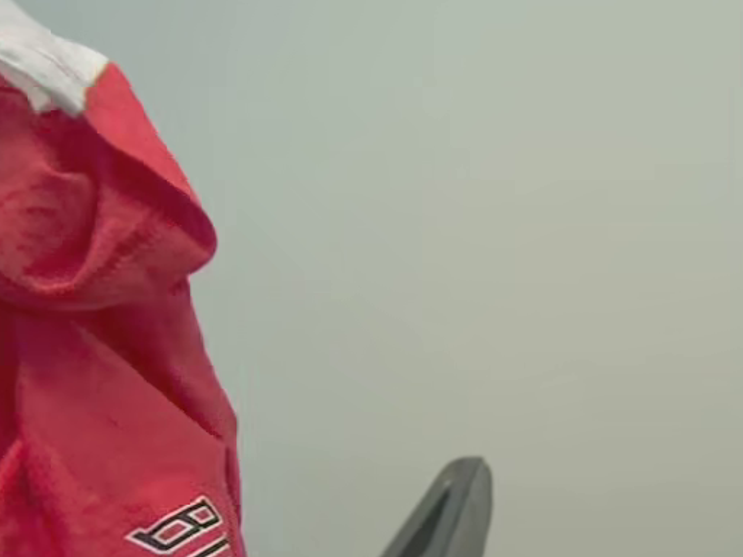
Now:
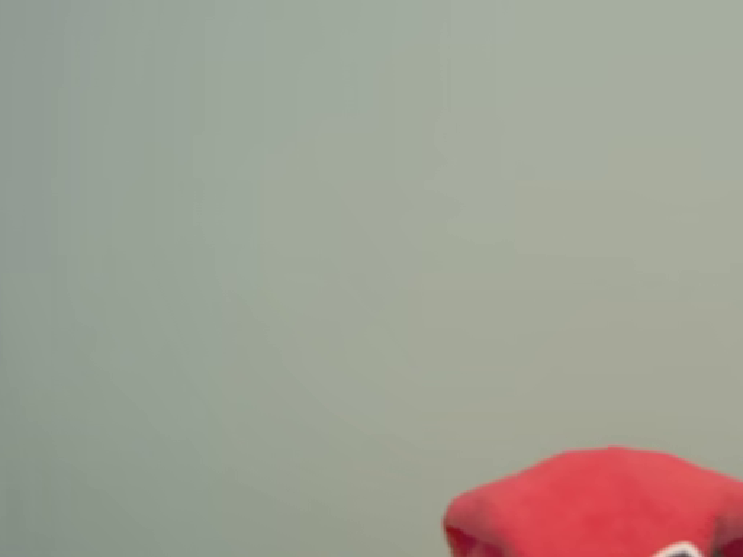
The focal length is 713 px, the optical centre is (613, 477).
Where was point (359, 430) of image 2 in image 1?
[416, 385]
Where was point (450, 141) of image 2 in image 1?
[495, 91]
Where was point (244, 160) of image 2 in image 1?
[296, 123]
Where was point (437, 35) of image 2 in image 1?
out of view
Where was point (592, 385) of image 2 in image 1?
[643, 330]
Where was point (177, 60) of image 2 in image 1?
[227, 26]
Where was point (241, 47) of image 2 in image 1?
[288, 9]
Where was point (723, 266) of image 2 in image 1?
out of view
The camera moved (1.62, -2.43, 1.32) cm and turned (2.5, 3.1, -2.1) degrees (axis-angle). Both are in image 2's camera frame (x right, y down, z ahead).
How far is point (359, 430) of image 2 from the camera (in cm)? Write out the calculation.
Match in image 1: (416, 385)
Lens distortion: small
Without the rotation = (416, 385) rotated by (-2.5, -3.1, 2.1) degrees = (378, 407)
Shift in y = 407 - 430 = -23 px
Pixels from centre = 407 - 477 = -70 px
Depth = (focal length × move down - pixels from centre × move ahead) / shift = (713 × (-2.43) - (-70) × 1.32) / (-23) = (-1732.59 - (-92.4)) / (-23) = -1640.19 / (-23) = 71.3 cm
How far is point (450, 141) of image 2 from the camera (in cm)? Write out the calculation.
Match in image 1: (495, 91)
Lens distortion: small
Without the rotation = (495, 91) rotated by (-2.5, -3.1, 2.1) degrees = (472, 122)
Shift in x = 472 - 450 = 22 px
Pixels from centre = 472 - 613 = -141 px
Depth = (focal length × move right - pixels from centre × move ahead) / shift = (713 × 1.62 - (-141) × 1.32) / 22 = (1155.06 - (-186.12)) / 22 = 1341.18 / 22 = 61.0 cm
